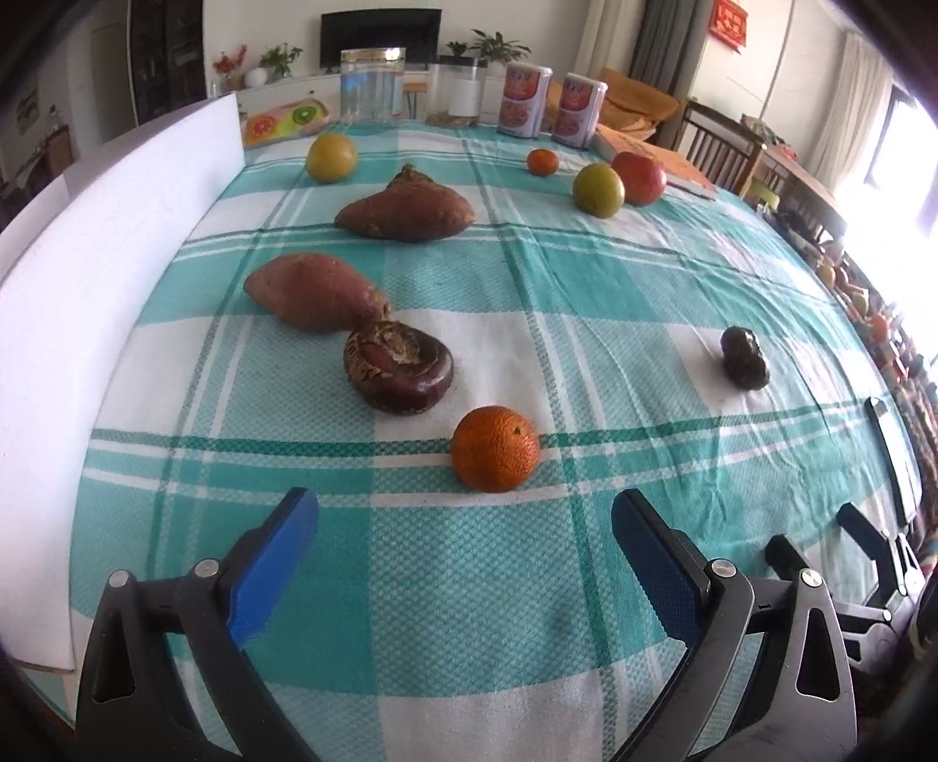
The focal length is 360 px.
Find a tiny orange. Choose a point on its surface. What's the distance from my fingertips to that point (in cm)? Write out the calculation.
Where the fingertips would meet: pixel (463, 482), depth ≈ 13.1 cm
Tiny orange: pixel (496, 448), depth ≈ 12.0 cm
Forward = object depth - fingertip depth = 12.0 - 13.1 = -1.1 cm
Right of the fingertips ≈ 1.1 cm
Down from the fingertips ≈ -1.4 cm
Total distance = √(forward² + right² + down²) = √((-1.1)² + 1.1² + (-1.4)²) = 2.1 cm
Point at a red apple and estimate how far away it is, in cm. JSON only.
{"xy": [643, 176], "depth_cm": 30.0}
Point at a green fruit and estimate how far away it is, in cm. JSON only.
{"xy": [597, 186], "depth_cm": 27.0}
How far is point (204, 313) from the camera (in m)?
0.172
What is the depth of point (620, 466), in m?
0.148
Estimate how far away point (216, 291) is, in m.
0.183
